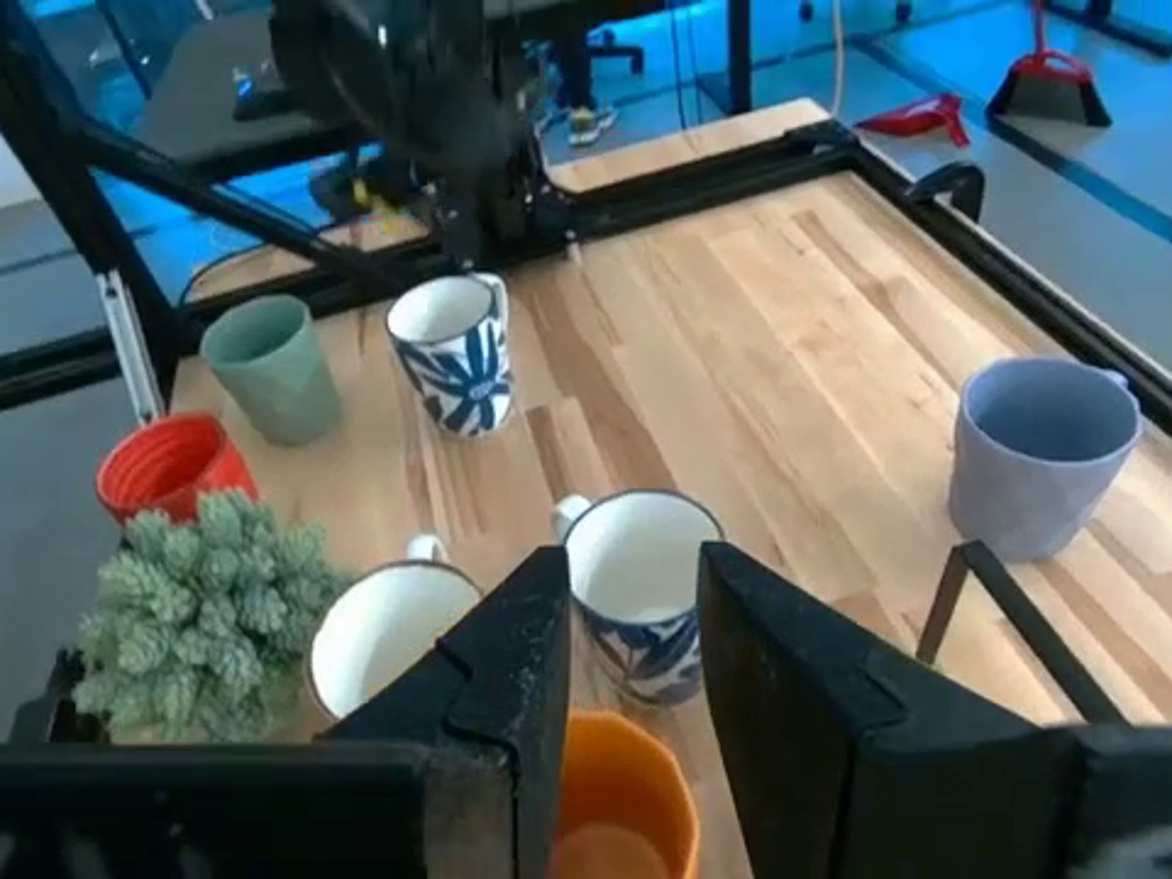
**Question:** If this image were mirrored top-to-bottom, would the olive green mug near x=260, y=350 then be to the left or right of the orange mug near x=628, y=826?
**Answer:** left

**Question:** Suppose the white mug near x=406, y=601 stays put and the blue-patterned mug near x=633, y=535 is blown away from it. Would the blue-patterned mug near x=633, y=535 drift to the right in the photo?
**Answer:** yes

**Question:** Is this statement false or true: the blue-patterned mug near x=633, y=535 is not to the right of the white mug near x=406, y=601?
**Answer:** false

**Question:** If you cut out the orange mug near x=628, y=826 and the olive green mug near x=260, y=350 and pasted them in a row reversing their left-to-right order, which would be leftmost, the olive green mug near x=260, y=350 or the orange mug near x=628, y=826?
**Answer:** the orange mug

**Question:** If pixel size alone were used to judge real size, would that method underestimate or overestimate the white mug near x=406, y=601 relative to the olive green mug near x=260, y=350?
**Answer:** overestimate

